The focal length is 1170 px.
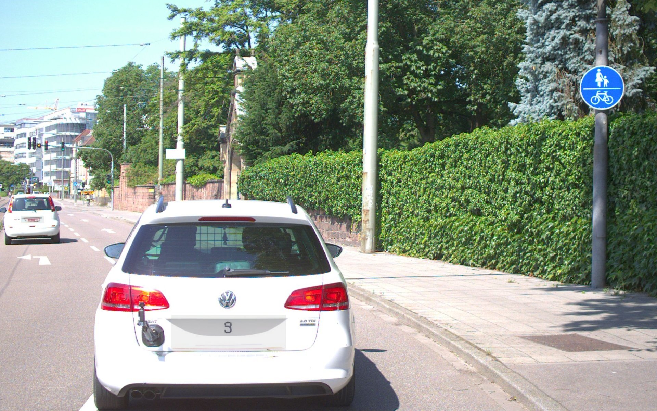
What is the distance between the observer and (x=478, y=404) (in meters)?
8.16

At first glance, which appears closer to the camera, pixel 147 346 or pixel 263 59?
pixel 147 346

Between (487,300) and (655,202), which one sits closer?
(487,300)

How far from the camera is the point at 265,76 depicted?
42.6 meters

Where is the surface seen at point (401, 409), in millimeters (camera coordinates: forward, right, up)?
(7554, 483, -1331)

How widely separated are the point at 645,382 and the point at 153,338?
4044 millimetres

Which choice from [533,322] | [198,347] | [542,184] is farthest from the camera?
[542,184]

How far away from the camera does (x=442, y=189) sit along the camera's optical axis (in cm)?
2354

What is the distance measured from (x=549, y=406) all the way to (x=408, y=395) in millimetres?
1135

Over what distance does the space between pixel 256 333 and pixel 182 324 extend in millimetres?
434

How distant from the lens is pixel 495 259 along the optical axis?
68.6 ft

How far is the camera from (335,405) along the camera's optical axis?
6799mm

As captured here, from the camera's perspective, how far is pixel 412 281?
17.8 meters

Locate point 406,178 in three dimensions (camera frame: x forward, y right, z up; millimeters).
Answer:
(25593, 1739, 488)

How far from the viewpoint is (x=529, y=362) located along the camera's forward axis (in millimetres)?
9531

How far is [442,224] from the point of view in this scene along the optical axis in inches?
941

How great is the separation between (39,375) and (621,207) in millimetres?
9686

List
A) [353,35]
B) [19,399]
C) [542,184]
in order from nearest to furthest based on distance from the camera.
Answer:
[19,399]
[542,184]
[353,35]

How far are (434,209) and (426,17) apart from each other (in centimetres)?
1952

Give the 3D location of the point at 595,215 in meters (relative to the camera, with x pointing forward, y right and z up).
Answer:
(17.01, 3.91, -0.21)

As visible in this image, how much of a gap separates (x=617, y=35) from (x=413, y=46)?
1829cm

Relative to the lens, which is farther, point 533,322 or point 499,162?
point 499,162

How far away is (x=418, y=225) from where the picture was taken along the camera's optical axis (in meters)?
25.5
